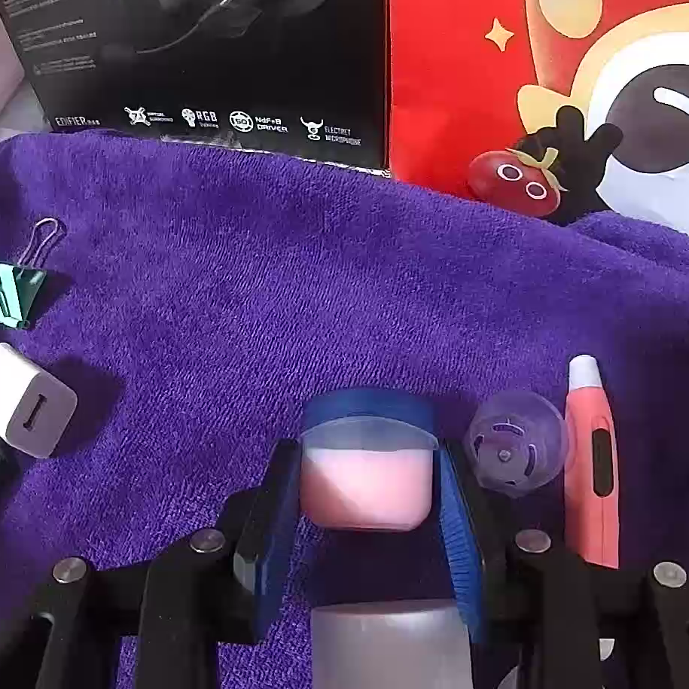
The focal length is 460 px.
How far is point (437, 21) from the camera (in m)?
0.11
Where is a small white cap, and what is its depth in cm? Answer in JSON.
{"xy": [388, 665], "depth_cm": 7.3}
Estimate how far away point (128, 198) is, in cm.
16.0
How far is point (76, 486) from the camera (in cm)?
12.3
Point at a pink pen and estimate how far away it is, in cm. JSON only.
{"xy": [592, 471], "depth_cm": 10.8}
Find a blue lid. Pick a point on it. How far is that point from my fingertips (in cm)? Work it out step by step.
Where the fingertips would meet: at (374, 463), depth ~ 12.9 cm
Blue lid: at (383, 403), depth ~ 11.5 cm
Ahead = object depth - fingertip depth = 11.5 - 12.9 = -1.4 cm
Right of the fingertips ~ 0.2 cm
Down from the fingertips ~ -2.0 cm
Distance = sqrt(ahead**2 + right**2 + down**2) = sqrt((-1.4)**2 + 0.2**2 + (-2.0)**2) = 2.4 cm
